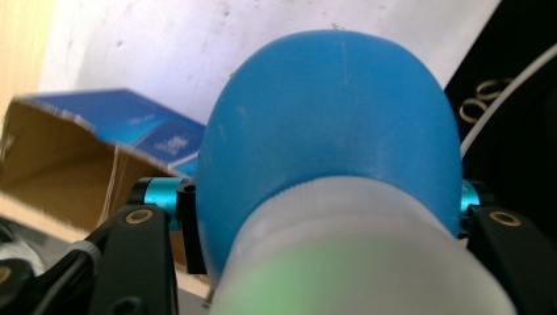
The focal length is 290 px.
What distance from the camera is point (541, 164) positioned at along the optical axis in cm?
41.4

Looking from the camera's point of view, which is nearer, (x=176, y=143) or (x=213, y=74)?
(x=176, y=143)

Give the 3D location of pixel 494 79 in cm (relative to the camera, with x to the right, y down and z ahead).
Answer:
(33.6, -11.9, 43.5)

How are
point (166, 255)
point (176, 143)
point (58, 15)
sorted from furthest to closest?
1. point (58, 15)
2. point (176, 143)
3. point (166, 255)

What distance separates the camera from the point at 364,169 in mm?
76

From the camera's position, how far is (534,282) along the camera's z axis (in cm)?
6.3

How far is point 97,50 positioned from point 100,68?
2.3cm

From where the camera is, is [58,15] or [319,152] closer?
[319,152]

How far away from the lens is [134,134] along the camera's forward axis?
0.255m

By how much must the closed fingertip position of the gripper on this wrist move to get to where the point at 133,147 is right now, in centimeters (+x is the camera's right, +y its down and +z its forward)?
(-12.7, -1.4, 11.7)

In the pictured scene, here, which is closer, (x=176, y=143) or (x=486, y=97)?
(x=176, y=143)

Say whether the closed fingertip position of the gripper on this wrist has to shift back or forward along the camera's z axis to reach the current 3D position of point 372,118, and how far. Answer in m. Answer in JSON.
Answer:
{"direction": "back", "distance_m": 0.033}

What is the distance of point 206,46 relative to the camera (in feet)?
1.199

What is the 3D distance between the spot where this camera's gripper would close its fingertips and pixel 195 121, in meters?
0.309

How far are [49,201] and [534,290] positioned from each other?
0.323 meters

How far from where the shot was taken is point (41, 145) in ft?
0.886

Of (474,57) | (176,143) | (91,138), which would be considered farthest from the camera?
(474,57)

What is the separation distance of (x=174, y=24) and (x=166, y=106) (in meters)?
0.107

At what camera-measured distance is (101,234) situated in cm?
8.7

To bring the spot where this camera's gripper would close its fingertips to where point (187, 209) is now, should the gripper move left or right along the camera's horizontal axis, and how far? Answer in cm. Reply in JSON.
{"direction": "left", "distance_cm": 4.3}

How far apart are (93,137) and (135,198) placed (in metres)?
0.292

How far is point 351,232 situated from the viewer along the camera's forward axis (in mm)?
56

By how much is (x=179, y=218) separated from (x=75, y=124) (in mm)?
277

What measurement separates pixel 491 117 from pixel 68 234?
68.5cm

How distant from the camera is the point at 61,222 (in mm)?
242

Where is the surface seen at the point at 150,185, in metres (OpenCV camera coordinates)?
(-0.048, 0.011, 0.107)

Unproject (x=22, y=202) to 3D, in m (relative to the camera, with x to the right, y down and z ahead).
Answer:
(-0.216, 0.039, 0.240)
